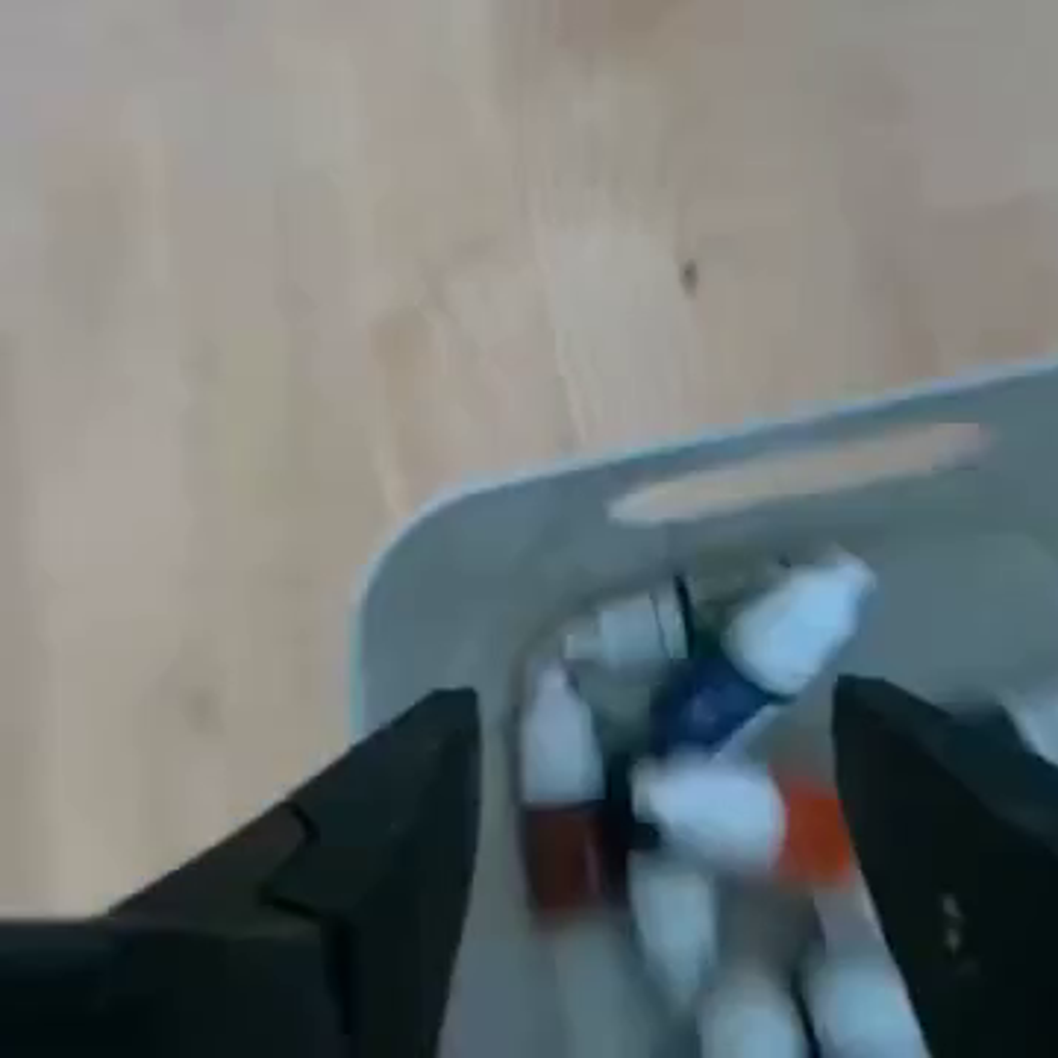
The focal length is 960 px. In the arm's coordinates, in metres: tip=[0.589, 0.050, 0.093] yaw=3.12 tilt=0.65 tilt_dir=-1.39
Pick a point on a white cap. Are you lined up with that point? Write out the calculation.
White cap: at (559, 750)
Going straight down, the gripper lands at: (681, 753)
Gap right in the image ≈ -0.024 m
Gap up in the image ≈ 0.000 m
Image right, in the arm's axes = (cos(yaw), sin(yaw)) = (cos(3.12), sin(3.12)) = (-1.000, 0.022)
Image up, in the arm's axes = (-sin(yaw), cos(yaw)) = (-0.022, -1.000)
Move = gap right × image right + gap up × image up = -0.024 × (-1.000, 0.022) + 0.000 × (-0.022, -1.000) = (0.024, -0.001) m
Target = tip + move = (0.589, 0.050) + (0.024, -0.001) = (0.613, 0.049) m
Distance to move = √(0.024² + (-0.001)²) = 0.024 m
Lined up (within 0.02 m)? 0.024 ≥ 0.02, so no
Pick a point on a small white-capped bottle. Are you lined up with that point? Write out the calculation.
Small white-capped bottle: at (747, 1018)
Going straight down, the gripper lands at: (681, 753)
Gap right in the image ≈ 0.010 m
Gap up in the image ≈ -0.048 m
Image right, in the arm's axes = (cos(yaw), sin(yaw)) = (cos(3.12), sin(3.12)) = (-1.000, 0.022)
Image up, in the arm's axes = (-sin(yaw), cos(yaw)) = (-0.022, -1.000)
Move = gap right × image right + gap up × image up = 0.010 × (-1.000, 0.022) + (-0.048) × (-0.022, -1.000) = (-0.009, 0.048) m
Target = tip + move = (0.589, 0.050) + (-0.009, 0.048) = (0.580, 0.098) m
Distance to move = √((-0.009)² + 0.048²) = 0.049 m
Lined up (within 0.02 m)? 0.049 ≥ 0.02, so no
